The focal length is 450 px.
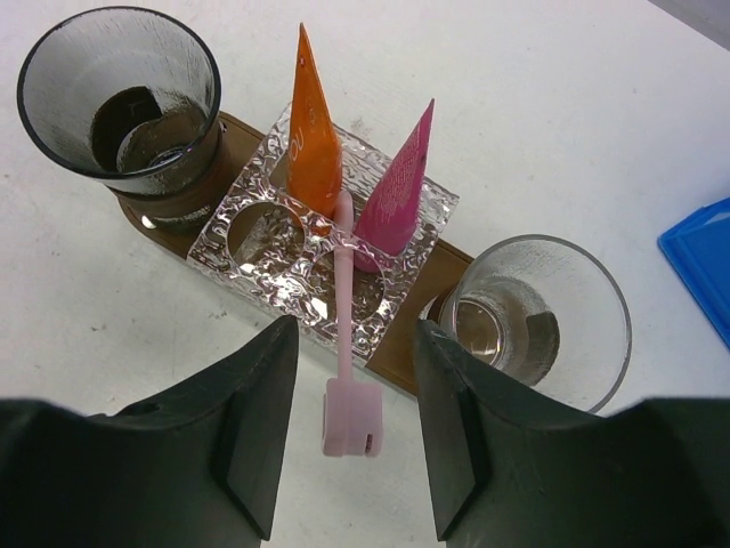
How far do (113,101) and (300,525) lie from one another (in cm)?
27.6

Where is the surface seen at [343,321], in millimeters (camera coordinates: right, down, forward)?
(-9, 23, 208)

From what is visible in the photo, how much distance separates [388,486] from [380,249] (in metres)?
0.177

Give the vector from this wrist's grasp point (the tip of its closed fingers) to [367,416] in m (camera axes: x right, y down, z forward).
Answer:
(0.005, 0.033, 0.013)

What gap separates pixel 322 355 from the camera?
0.313 m

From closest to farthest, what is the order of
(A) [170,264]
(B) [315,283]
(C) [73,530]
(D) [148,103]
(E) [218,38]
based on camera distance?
1. (C) [73,530]
2. (B) [315,283]
3. (D) [148,103]
4. (A) [170,264]
5. (E) [218,38]

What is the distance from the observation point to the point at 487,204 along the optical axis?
34.7 centimetres

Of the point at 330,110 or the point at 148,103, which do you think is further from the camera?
the point at 330,110

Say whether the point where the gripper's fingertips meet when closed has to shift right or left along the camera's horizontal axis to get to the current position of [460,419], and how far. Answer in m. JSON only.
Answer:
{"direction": "right", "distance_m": 0.021}

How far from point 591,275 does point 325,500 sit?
21.8 cm

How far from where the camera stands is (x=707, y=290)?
33.6cm

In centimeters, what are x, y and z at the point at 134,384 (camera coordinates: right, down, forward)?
(-15.1, 7.4, 29.5)

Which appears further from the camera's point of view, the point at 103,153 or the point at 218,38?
the point at 218,38

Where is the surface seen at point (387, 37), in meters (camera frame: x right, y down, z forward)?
(0.020, -0.192, 0.365)

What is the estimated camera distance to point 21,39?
0.329m

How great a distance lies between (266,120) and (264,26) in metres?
0.081

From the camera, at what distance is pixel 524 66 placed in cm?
37.5

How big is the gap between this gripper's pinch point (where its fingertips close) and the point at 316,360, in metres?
0.170

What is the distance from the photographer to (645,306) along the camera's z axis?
34.8cm

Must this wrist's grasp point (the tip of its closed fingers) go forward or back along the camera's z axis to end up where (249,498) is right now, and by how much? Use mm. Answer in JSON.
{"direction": "back", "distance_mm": 63}

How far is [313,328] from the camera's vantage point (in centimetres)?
21.2

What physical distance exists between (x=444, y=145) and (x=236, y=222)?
0.200 meters

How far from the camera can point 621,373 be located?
0.626 feet

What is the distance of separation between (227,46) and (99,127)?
6.15 inches

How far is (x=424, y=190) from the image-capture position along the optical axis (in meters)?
0.227

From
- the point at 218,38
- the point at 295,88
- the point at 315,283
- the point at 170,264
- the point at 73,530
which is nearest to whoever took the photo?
the point at 73,530

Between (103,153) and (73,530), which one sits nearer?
(73,530)
